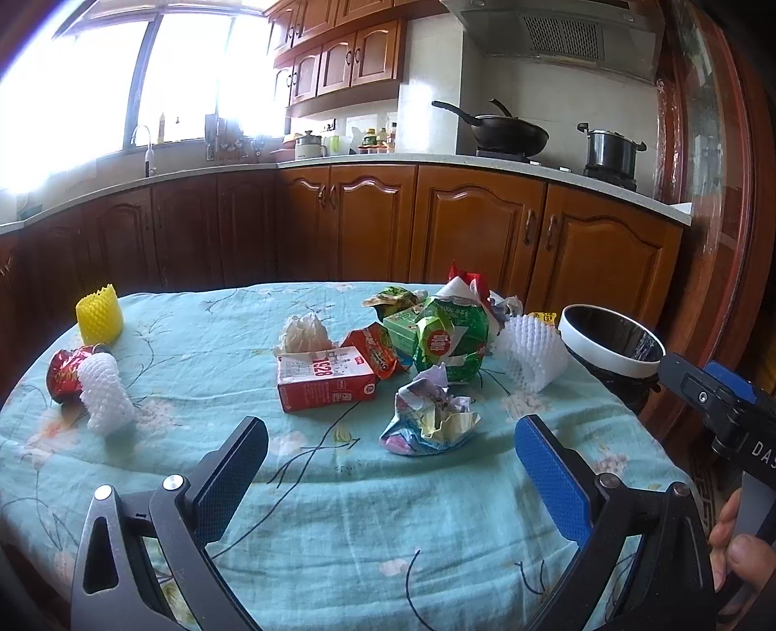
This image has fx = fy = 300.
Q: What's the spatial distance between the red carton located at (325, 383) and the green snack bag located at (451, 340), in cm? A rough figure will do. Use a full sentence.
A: The vector from the red carton located at (325, 383) to the green snack bag located at (451, 340) has a length of 14 centimeters.
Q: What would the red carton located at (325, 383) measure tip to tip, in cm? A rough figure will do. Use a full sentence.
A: The estimate for the length of the red carton located at (325, 383) is 9 centimeters.
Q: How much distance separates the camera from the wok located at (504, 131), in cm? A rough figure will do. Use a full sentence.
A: The wok located at (504, 131) lies at roughly 89 centimeters from the camera.
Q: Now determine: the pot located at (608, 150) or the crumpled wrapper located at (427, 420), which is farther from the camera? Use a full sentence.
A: From the camera's viewpoint, the farther of the pot located at (608, 150) and the crumpled wrapper located at (427, 420) is the pot.
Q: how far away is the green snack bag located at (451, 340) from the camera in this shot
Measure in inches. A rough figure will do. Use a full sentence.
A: The green snack bag located at (451, 340) lies at roughly 13 inches from the camera.
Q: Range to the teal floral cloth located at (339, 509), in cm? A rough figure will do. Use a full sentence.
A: The distance between the lens and the teal floral cloth located at (339, 509) is 18 centimeters.
